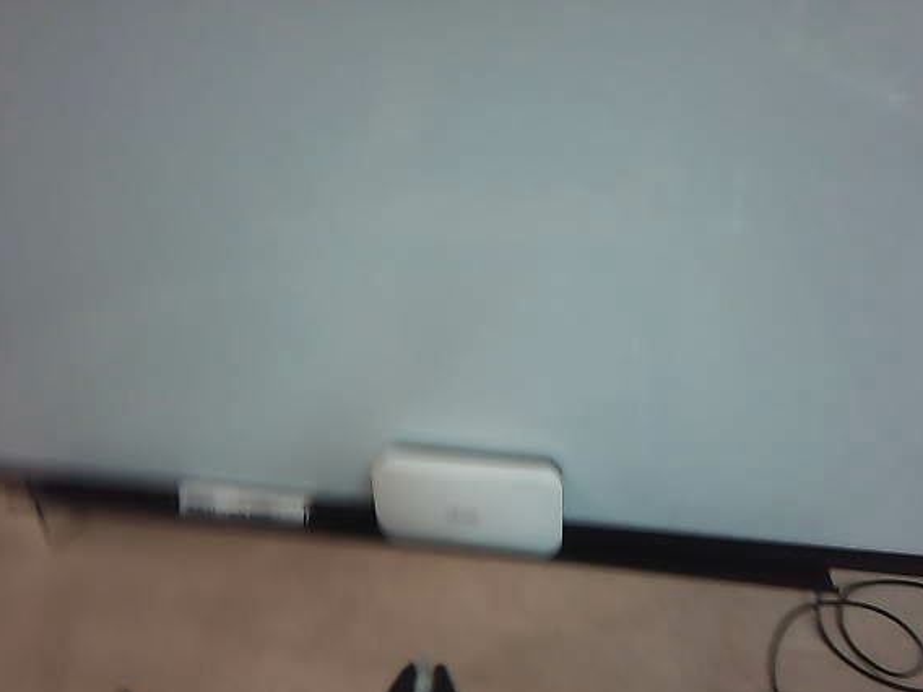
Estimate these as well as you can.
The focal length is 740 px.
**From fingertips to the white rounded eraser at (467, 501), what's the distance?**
about 382 mm

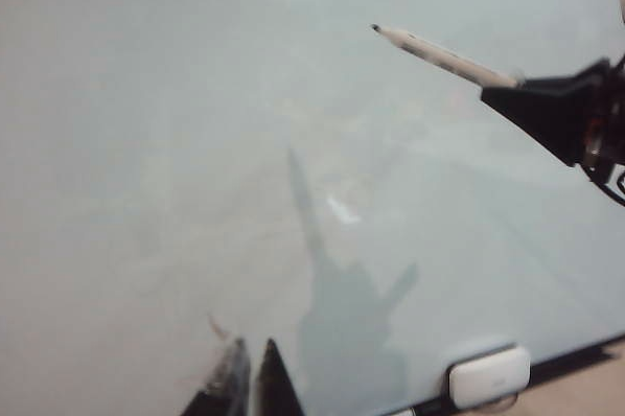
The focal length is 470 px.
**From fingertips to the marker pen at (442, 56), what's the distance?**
about 334 mm

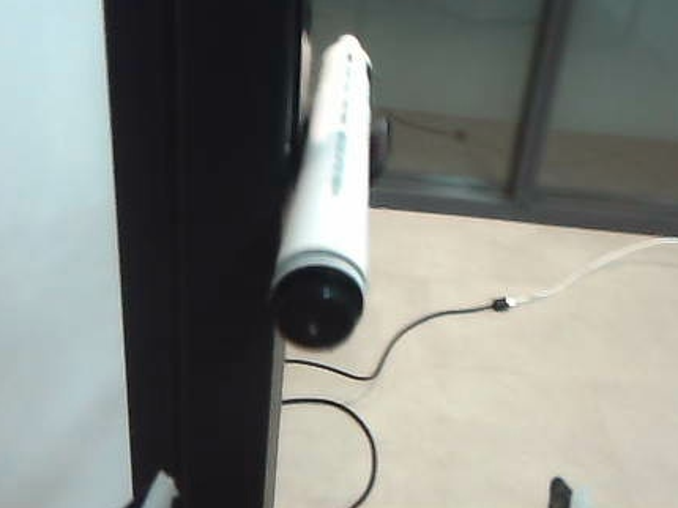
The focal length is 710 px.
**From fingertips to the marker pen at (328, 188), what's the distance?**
about 56 mm

